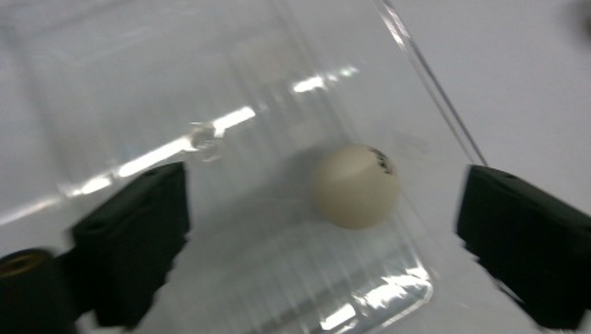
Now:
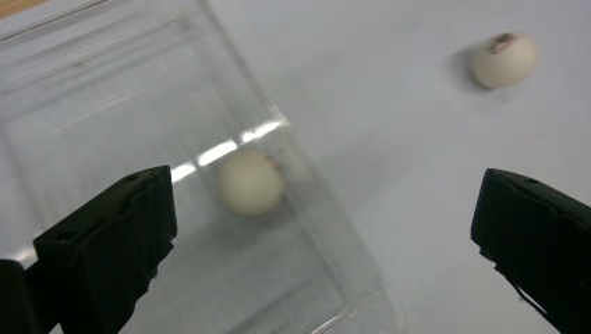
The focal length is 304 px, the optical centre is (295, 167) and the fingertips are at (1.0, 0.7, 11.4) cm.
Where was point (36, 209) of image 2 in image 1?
[59, 149]
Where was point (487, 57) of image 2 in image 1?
out of view
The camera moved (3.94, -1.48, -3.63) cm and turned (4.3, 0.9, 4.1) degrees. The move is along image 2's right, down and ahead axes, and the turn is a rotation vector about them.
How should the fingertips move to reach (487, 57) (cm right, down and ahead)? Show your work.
Same point in image 1: out of view, so can't triangulate
Depth ~ 21.7 cm
Right of the camera ~ 13.9 cm
Down from the camera ~ -8.0 cm
From the fingertips = (right, down, depth) - fingertips = (13.9, -8.0, 21.7) - (1.0, 0.7, 11.4) = (12.9, -8.7, 10.3) cm
Would closing now pinch that exact spot? no
